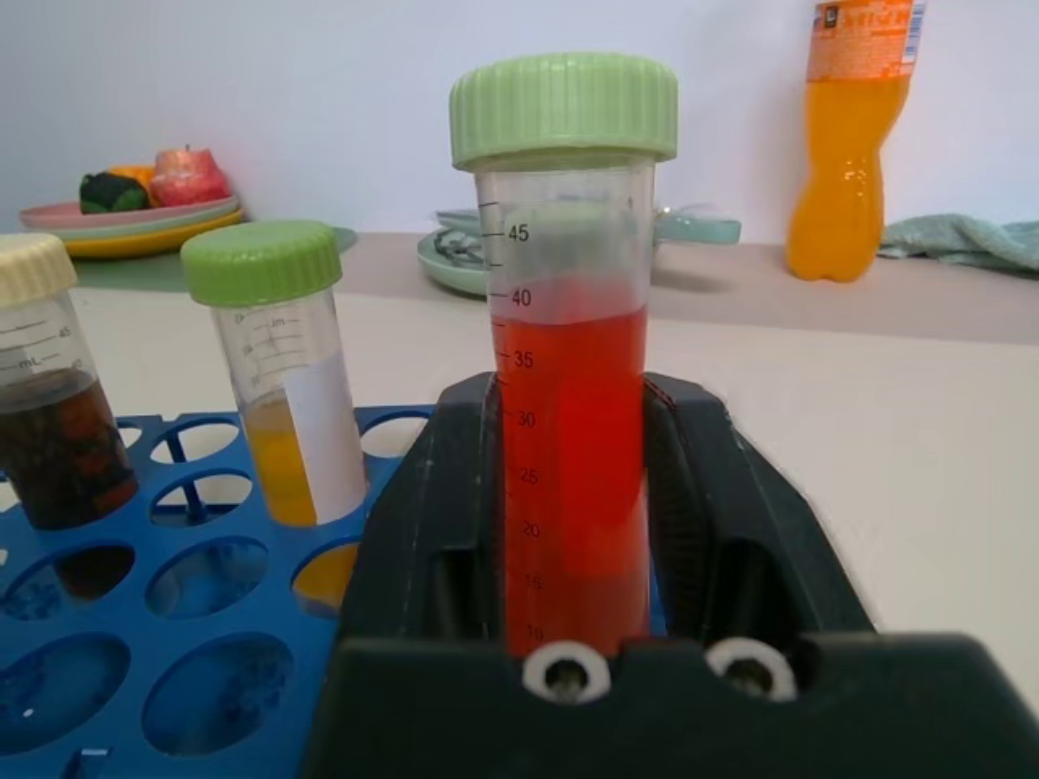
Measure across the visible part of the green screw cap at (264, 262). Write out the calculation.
Actual span ~ 3.1 cm
Edges: (185, 274), (336, 252)
Span in the image = sqrt((336 - 185)**2 + (274 - 252)**2) = 153 px
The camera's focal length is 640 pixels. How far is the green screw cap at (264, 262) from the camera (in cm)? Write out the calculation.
Depth = focal length * actual span / span in the image = 640 * 3.1 / 153 = 13.0 cm
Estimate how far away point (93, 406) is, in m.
0.157
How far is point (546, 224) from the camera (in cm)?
8.8
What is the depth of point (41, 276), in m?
0.141
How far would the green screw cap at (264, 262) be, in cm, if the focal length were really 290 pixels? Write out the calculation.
Depth = focal length * actual span / span in the image = 290 * 3.1 / 153 = 5.9 cm
